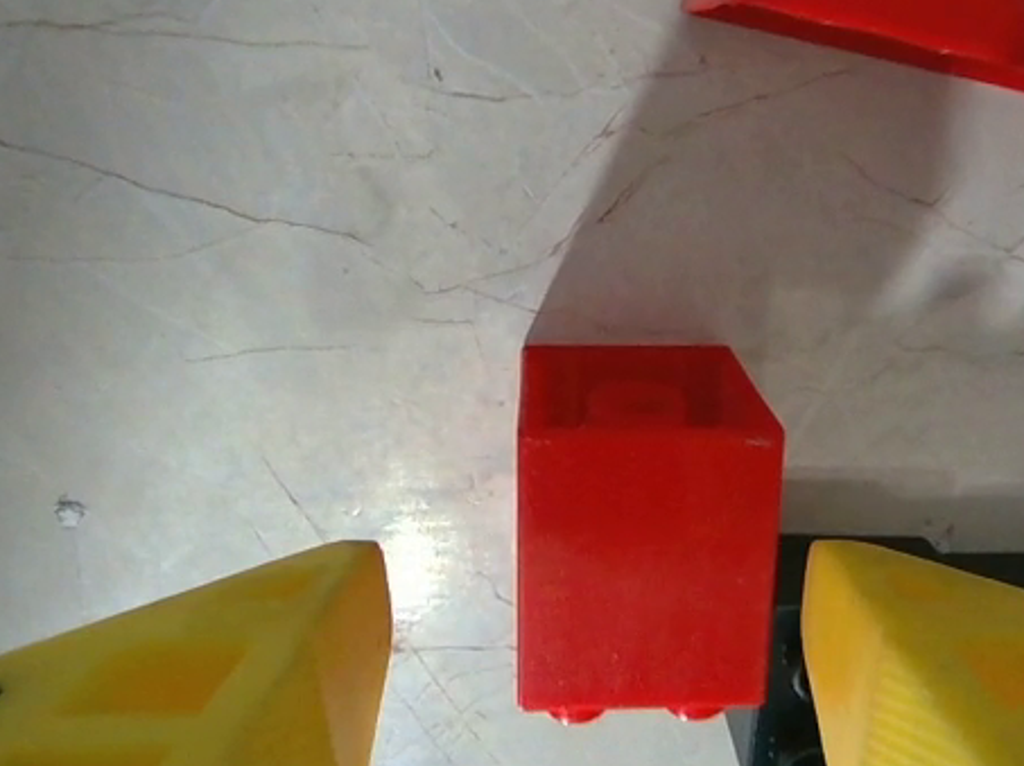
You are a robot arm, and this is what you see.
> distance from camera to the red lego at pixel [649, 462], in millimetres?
103 millimetres
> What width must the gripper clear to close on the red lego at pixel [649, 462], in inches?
1.2 inches
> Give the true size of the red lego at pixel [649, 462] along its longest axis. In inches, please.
1.9 inches
